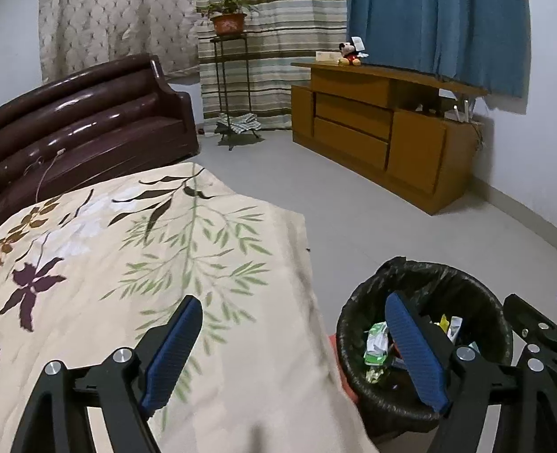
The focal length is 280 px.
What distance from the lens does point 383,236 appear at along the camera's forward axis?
47.39 inches

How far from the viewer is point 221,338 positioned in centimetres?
19.5

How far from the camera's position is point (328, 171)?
5.784 feet

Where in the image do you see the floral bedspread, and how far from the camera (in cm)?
[111, 249], 29.0 cm

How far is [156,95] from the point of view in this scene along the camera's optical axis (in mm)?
2109

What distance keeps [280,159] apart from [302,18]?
1.303 m

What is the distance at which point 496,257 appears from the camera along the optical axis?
1005 millimetres

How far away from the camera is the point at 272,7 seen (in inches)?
71.81

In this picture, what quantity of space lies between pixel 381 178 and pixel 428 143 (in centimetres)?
42.3

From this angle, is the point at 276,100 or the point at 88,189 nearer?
the point at 88,189

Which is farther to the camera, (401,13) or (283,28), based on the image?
(283,28)

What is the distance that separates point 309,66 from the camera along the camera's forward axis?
5.213 feet

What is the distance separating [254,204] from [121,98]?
2.386 metres

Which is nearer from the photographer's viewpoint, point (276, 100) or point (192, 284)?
point (192, 284)

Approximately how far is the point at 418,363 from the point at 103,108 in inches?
103.42

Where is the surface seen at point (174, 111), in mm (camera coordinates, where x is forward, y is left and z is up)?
(1976, 855, 924)

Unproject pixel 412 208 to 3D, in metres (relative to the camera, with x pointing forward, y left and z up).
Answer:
(1.364, -0.727, 0.097)

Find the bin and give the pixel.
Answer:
(486, 284)

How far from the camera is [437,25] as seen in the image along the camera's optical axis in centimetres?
119.3
